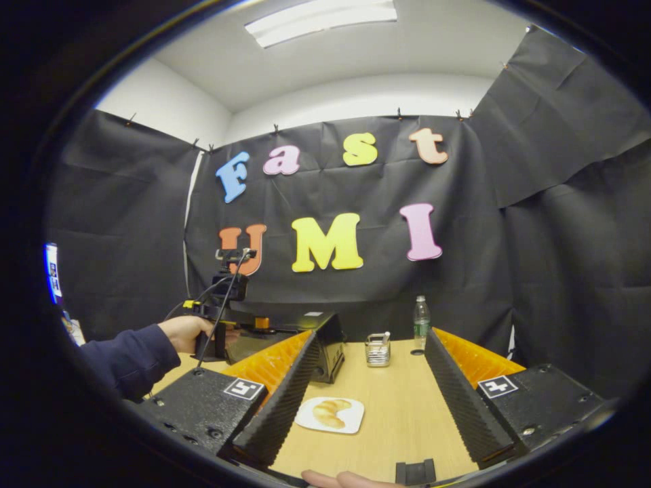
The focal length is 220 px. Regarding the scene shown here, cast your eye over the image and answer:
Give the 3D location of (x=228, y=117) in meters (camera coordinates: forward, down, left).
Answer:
(2.129, -1.807, 1.362)

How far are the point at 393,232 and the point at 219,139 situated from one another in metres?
2.341

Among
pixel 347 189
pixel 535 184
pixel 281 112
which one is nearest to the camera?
pixel 535 184

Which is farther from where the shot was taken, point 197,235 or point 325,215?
point 197,235

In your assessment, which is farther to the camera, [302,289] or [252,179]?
[252,179]

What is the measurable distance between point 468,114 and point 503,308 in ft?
4.458

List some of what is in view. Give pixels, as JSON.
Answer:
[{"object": "wooden table", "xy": [394, 414]}]

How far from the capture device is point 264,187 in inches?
48.19

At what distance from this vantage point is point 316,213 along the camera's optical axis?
1.117 meters

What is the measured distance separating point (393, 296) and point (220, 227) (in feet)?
3.605

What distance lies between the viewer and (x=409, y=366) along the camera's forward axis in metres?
0.538

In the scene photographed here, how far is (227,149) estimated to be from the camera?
1.392 m

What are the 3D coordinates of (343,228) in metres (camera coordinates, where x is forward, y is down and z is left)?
(1.062, -0.085, -0.087)

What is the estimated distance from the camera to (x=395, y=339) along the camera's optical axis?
877 millimetres

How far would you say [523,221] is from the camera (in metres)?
0.635

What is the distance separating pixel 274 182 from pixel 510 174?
4.128ft

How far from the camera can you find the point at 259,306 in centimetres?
108.1

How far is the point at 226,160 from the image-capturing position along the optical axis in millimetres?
1362
